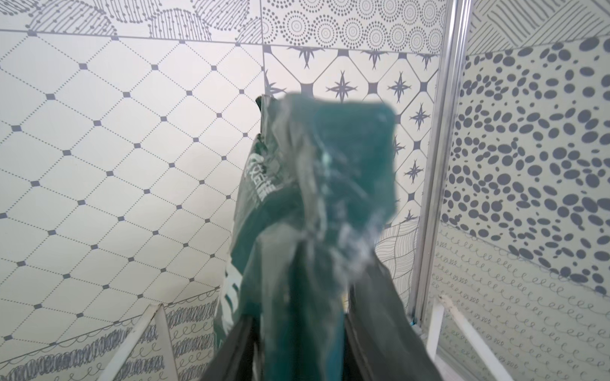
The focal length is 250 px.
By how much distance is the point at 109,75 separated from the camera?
0.27m

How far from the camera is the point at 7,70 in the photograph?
235 millimetres

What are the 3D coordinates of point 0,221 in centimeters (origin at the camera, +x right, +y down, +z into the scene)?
(-32.9, 3.2, 26.2)

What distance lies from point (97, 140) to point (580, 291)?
72.2 cm

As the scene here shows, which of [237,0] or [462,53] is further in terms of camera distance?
[462,53]

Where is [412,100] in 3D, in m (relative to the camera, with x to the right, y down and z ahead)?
(0.216, -0.171, 0.517)

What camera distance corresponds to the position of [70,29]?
0.25 meters

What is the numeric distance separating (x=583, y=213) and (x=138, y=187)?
0.64 meters

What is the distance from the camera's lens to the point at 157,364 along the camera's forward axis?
1.290 feet

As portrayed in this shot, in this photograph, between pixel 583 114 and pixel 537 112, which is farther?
pixel 537 112

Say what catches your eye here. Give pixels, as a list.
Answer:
- fertilizer bag (315, 184)

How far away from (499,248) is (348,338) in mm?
572

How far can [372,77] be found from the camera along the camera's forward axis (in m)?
0.45

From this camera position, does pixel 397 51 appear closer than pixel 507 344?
Yes

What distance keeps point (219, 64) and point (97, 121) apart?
156 millimetres

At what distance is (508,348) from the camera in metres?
0.54

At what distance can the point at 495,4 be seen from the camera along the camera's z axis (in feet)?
1.47

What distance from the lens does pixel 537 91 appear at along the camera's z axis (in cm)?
42.1
